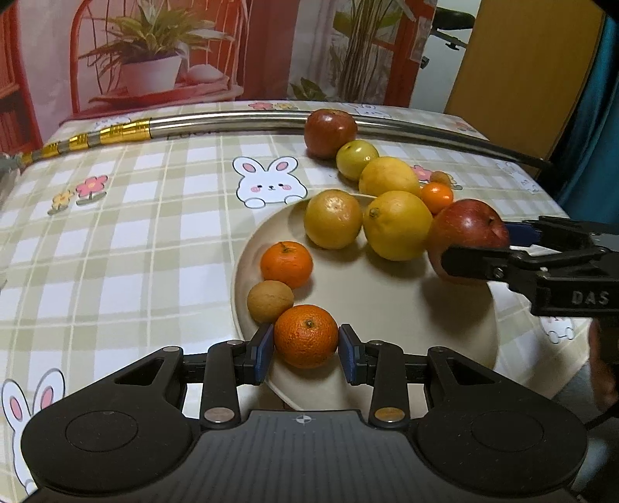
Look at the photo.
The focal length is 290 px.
Q1. Check: the surface at (272, 267) nearer than 0.1 metres to camera? True or false?
A1. false

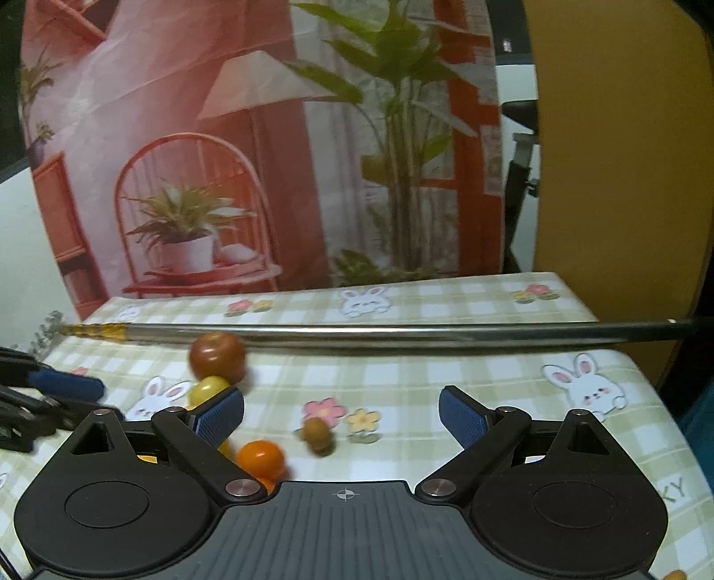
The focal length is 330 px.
Q2. Check: the surface at (189, 309) nearer than 1 metre to camera? True or false?
A2. true

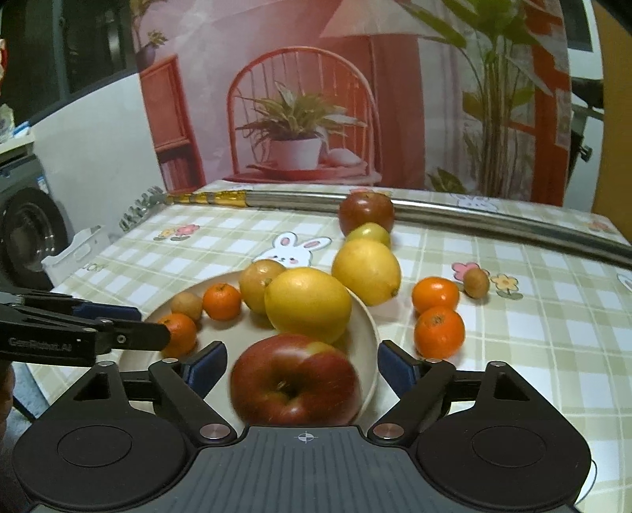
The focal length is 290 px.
Q3. Check: the surface at (187, 102) nearer than 1.8 metres to camera? True or false?
A3. true

